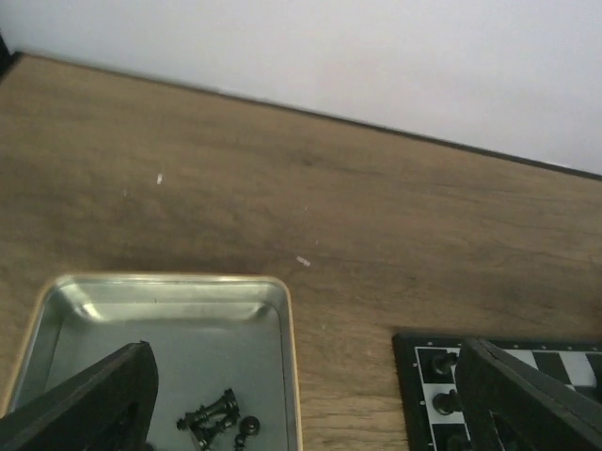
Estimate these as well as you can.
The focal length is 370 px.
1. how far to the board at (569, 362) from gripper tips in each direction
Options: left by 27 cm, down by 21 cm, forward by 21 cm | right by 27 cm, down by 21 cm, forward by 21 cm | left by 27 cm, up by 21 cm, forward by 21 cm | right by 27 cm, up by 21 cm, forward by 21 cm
right by 27 cm, down by 21 cm, forward by 21 cm
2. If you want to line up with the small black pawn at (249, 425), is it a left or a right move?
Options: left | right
left
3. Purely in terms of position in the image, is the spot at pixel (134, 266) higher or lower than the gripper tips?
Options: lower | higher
higher
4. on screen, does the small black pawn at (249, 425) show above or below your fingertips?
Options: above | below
below
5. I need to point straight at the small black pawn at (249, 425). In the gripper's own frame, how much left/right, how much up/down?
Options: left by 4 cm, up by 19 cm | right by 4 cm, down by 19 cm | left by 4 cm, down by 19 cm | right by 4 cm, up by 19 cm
left by 4 cm, down by 19 cm
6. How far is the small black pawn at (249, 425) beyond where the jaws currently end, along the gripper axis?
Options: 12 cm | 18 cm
12 cm
